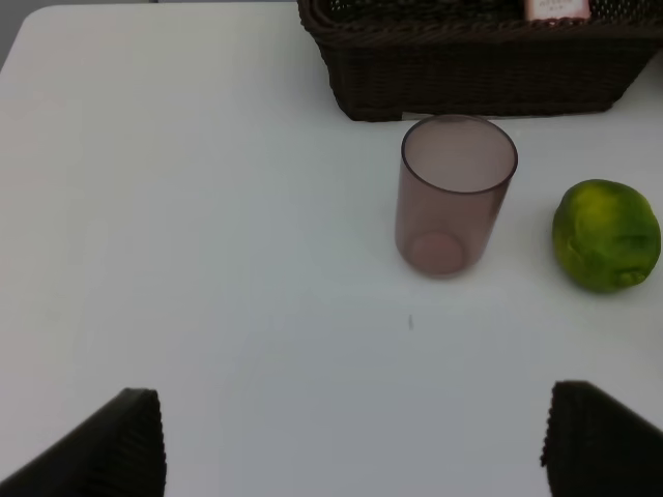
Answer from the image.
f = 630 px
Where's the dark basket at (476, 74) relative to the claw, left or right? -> Right
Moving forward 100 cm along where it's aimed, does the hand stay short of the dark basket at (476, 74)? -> No
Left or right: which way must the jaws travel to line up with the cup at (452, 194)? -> Right
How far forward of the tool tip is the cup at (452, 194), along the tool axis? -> 23.7 cm
